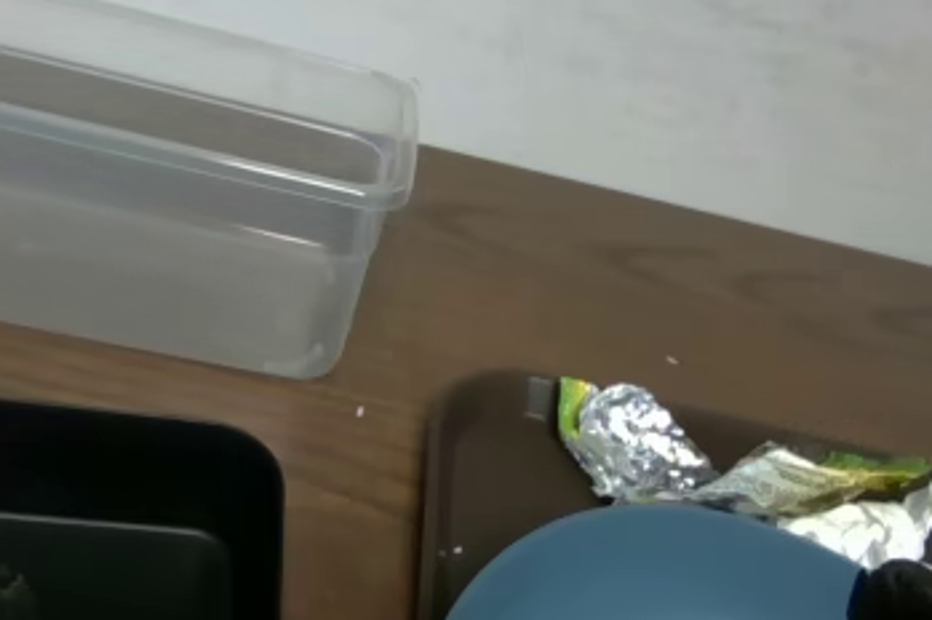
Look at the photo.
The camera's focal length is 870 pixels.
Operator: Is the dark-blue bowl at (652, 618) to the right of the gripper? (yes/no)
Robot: yes
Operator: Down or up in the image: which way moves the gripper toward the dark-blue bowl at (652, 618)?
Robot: down
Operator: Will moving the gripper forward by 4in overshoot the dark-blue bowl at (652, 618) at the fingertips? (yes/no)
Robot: no
